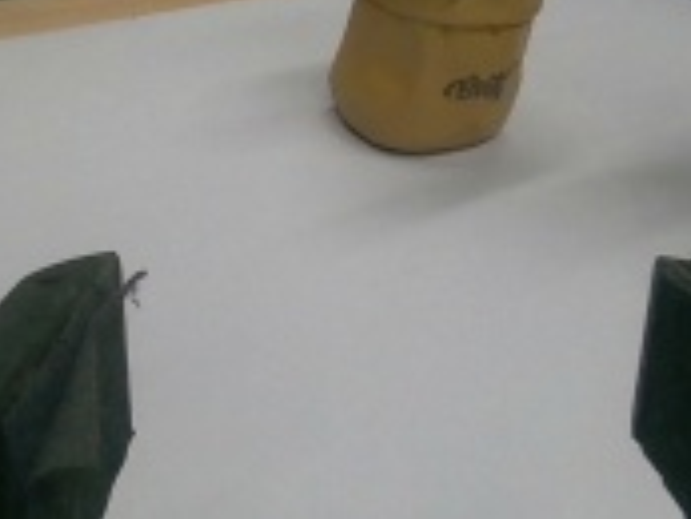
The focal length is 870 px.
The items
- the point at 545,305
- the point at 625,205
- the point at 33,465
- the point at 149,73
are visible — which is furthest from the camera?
the point at 149,73

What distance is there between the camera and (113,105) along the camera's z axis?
1.256 feet

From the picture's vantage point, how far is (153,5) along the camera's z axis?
1.758ft

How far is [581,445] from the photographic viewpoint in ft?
0.852

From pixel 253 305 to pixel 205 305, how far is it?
0.62 inches

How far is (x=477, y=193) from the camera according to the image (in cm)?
37.0

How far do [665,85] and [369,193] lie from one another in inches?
9.29

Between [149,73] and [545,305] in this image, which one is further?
[149,73]

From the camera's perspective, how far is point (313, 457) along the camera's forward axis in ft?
0.781

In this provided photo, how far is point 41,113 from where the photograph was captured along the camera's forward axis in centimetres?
36.6

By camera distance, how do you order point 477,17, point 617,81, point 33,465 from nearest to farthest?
point 33,465
point 477,17
point 617,81

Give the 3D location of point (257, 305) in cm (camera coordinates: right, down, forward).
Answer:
(-2.9, 1.5, 28.7)

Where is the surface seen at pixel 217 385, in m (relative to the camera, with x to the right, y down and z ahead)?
(-0.038, 0.037, 0.254)

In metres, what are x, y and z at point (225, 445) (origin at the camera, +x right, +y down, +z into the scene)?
(-0.033, 0.051, 0.236)

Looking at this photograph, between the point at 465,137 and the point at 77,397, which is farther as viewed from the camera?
the point at 465,137

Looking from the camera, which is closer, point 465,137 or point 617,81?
point 465,137

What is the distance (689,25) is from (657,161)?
222 millimetres

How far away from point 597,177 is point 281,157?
144 millimetres

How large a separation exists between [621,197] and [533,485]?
0.183 m

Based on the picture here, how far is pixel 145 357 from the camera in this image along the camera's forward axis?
0.258 metres

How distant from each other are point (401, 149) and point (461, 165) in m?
0.028

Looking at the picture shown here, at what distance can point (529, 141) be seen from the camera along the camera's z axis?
0.417m

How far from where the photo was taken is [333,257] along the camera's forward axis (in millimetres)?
316
